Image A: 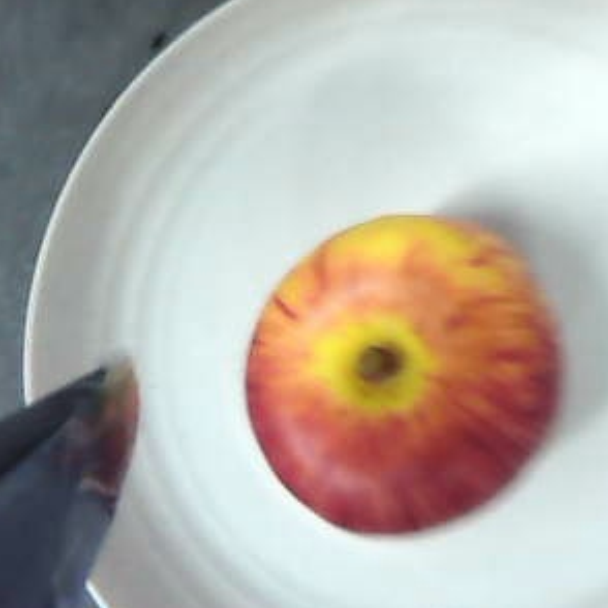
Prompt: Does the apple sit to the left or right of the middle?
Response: right

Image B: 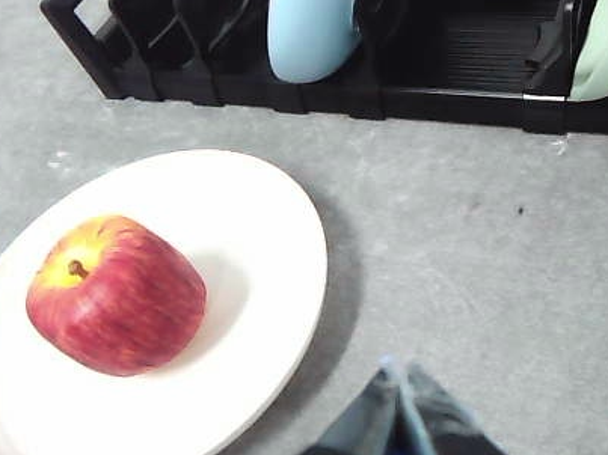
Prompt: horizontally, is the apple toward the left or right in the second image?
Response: left

